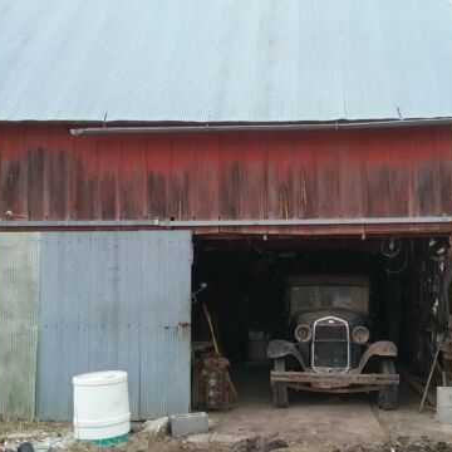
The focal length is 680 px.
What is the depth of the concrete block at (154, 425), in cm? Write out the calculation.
Opposite edges: (143, 427), (168, 423)
Physical span ≈ 33.9 cm
Span in pixels = sqrt((168 - 143)^2 + (427 - 423)^2) = 25 px
Distance from the camera = focal length * physical span / span in pixels = 680 * 33.9 / 25 = 922.1 cm
